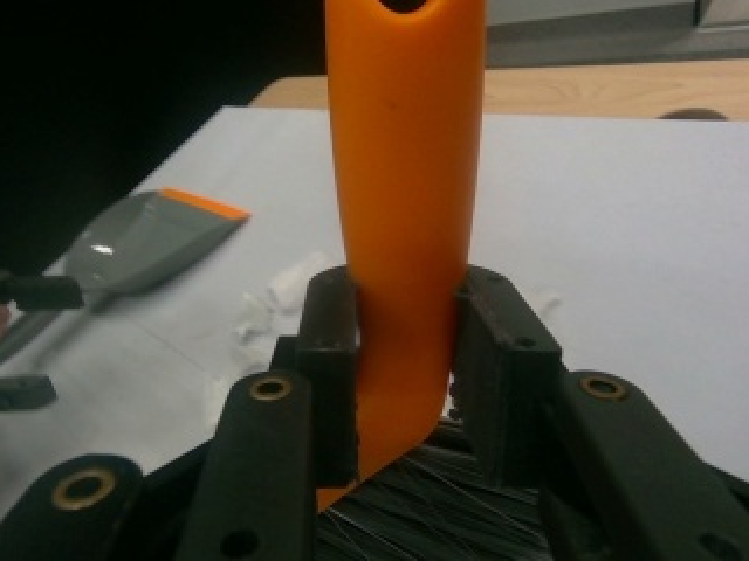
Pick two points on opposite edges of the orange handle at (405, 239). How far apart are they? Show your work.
True span ≈ 2.3 cm
Edge pixels: (345, 239), (469, 239)
Apparent span = 469 - 345 = 124 px
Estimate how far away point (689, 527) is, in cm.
4.8
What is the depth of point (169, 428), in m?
0.340
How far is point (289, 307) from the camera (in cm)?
36.9
